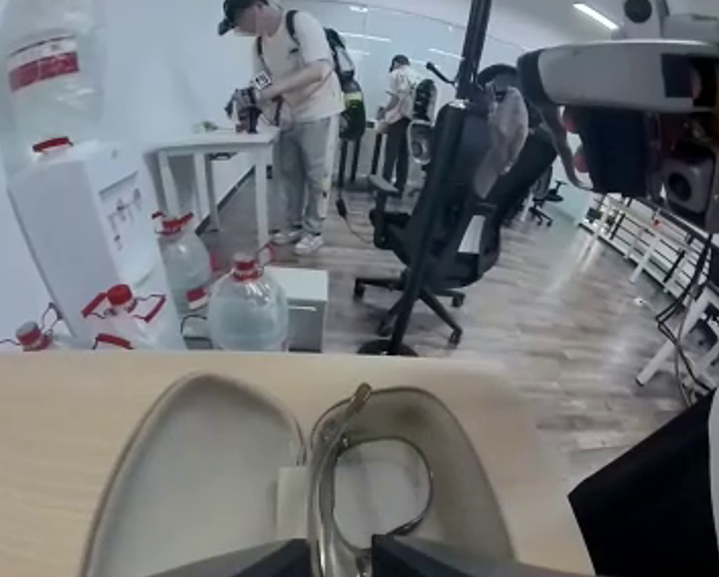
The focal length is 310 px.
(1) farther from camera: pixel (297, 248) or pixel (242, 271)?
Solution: pixel (297, 248)
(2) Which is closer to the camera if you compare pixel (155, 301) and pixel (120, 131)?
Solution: pixel (155, 301)
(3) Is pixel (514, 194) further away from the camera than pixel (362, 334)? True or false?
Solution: false
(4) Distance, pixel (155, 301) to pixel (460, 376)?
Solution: about 79.4 centimetres
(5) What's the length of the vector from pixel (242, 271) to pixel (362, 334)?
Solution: about 77.1 centimetres
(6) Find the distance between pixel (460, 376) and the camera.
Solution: about 24.3 centimetres
